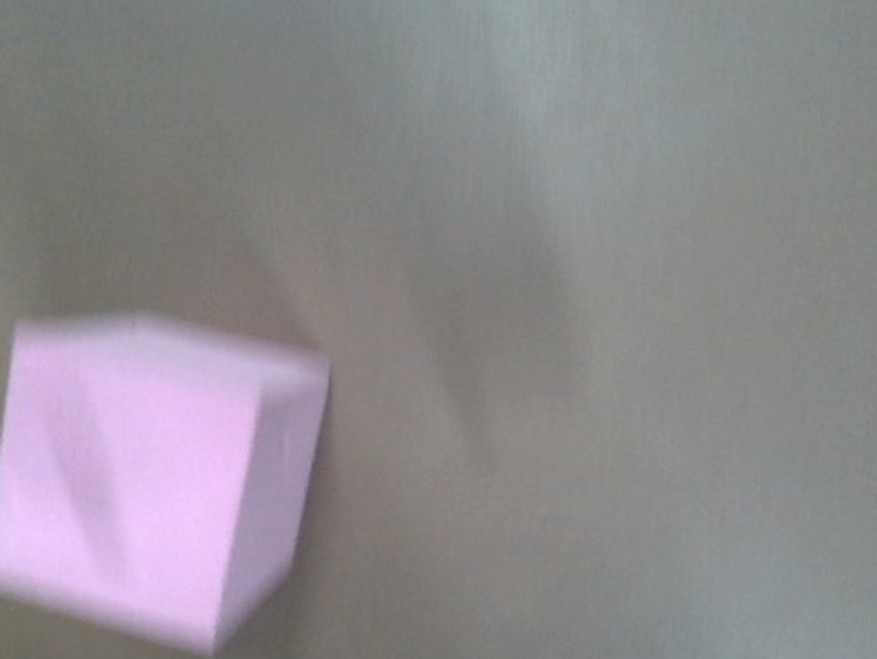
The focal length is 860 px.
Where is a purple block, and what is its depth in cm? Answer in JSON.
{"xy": [157, 441], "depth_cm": 19.2}
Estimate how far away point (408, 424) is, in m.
0.247
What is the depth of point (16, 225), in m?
0.259
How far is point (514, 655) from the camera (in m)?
0.252
